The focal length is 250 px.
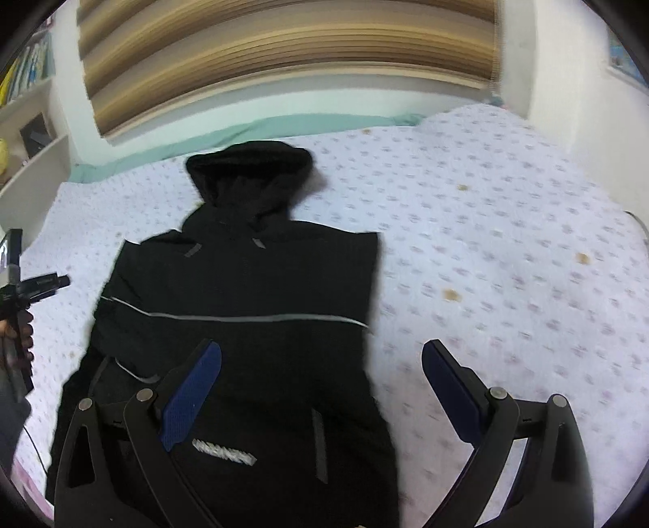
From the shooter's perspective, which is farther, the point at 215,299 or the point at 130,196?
the point at 130,196

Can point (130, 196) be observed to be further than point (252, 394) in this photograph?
Yes

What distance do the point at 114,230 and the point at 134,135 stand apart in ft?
1.571

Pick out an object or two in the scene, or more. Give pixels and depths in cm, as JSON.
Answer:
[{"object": "bed", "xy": [507, 251], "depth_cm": 28.5}, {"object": "white logo", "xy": [224, 452], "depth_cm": 21.3}, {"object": "teal sheet", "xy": [284, 123], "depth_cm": 64.7}]

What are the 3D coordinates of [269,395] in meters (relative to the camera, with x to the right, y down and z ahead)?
(-0.061, 0.144, 0.261)

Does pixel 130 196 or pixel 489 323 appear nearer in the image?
pixel 489 323

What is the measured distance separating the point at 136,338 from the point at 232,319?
186 millimetres

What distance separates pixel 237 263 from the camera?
1.301 ft

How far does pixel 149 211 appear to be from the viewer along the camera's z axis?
556 millimetres

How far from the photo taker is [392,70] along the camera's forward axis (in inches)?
18.94

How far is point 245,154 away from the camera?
1.542ft

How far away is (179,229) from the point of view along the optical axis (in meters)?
0.498

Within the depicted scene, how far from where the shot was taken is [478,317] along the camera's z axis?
0.919ft

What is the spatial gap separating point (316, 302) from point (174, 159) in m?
0.701

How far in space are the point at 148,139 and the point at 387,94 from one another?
87.9 cm

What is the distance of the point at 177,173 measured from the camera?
0.627m

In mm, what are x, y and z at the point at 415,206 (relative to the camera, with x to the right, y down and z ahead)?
(177, -123, 438)

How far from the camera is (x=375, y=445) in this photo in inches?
8.26
